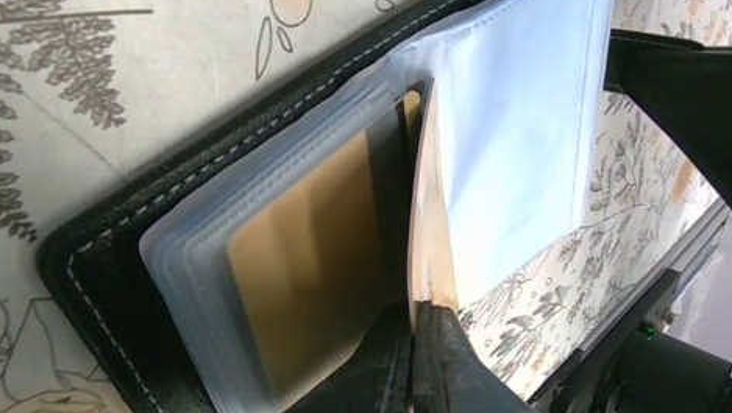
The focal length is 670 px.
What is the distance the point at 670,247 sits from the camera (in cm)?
45.4

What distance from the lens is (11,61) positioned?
0.085m

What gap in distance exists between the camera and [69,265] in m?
0.096

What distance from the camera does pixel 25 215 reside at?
9.2cm

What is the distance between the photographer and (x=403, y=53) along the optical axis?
0.136m

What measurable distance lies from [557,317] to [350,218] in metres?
0.194

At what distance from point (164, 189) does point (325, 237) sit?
3.3 cm

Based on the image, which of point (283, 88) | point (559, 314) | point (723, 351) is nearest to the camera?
point (283, 88)

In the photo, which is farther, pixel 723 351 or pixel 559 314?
pixel 723 351

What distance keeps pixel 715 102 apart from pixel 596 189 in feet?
0.294

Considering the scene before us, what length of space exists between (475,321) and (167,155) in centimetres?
14.4

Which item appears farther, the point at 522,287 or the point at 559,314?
the point at 559,314

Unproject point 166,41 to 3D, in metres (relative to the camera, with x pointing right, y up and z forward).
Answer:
(-0.028, 0.024, 0.100)

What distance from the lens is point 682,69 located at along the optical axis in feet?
0.650

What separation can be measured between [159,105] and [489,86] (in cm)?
8.4

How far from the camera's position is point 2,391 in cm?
9.8

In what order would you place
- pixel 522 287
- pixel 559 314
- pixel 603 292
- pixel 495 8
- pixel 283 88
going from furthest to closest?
pixel 603 292 > pixel 559 314 > pixel 522 287 > pixel 495 8 > pixel 283 88

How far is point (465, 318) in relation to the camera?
0.216 meters

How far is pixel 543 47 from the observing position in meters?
0.168

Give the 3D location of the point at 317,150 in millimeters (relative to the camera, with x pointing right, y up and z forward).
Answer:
(-8, 10, 121)

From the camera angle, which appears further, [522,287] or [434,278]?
[522,287]

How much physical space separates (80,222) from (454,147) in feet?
0.291

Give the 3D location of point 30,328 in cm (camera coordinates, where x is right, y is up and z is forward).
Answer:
(-4.7, -1.7, 9.8)
